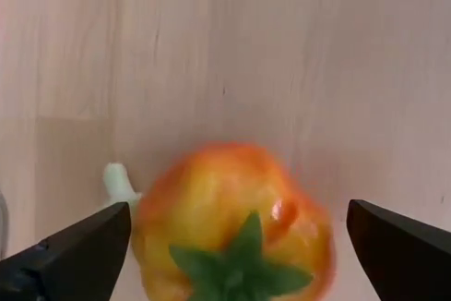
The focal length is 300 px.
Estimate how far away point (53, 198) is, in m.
0.171
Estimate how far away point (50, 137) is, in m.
0.167
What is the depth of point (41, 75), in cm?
16.4
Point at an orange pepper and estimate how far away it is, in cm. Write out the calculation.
Location: (229, 181)
Edges: (135, 215), (333, 250)
Span in pixels = √((333 − 135)² + (250 − 215)²) = 201 px
Actual span ≈ 7.0 cm
Distance from the camera = focal length × actual span / span in pixels = 300 × 7.0 / 201 = 10.4 cm
